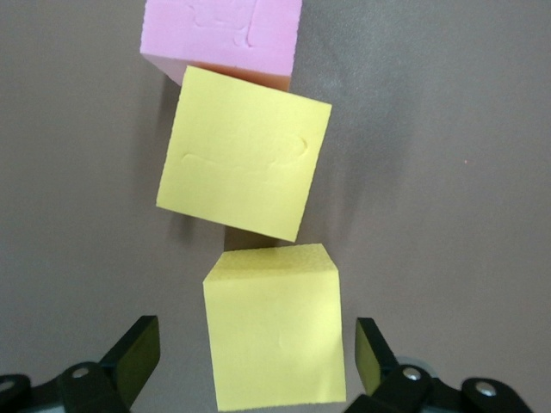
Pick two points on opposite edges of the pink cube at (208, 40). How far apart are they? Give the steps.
True size ≈ 6.2 cm
Endpoints: (141, 38), (295, 44)
Size in pixels = √((295 − 141)² + (44 − 38)²) = 154 px
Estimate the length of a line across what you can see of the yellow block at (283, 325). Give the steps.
True size ≈ 6.0 cm
Endpoints: (208, 332), (341, 321)
Size in pixels = √((341 − 208)² + (332 − 321)²) = 133 px
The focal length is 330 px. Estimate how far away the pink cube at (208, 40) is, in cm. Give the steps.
Depth = focal length × true size / size in pixels = 330 × 6.2 / 154 = 13.3 cm
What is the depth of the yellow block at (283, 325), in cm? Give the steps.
Depth = focal length × true size / size in pixels = 330 × 6.0 / 133 = 14.9 cm
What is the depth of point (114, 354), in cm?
11.7
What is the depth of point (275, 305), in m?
0.15
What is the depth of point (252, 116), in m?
0.14
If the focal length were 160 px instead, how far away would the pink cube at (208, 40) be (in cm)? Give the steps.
Depth = focal length × true size / size in pixels = 160 × 6.2 / 154 = 6.4 cm
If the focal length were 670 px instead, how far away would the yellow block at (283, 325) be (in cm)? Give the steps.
Depth = focal length × true size / size in pixels = 670 × 6.0 / 133 = 30.2 cm
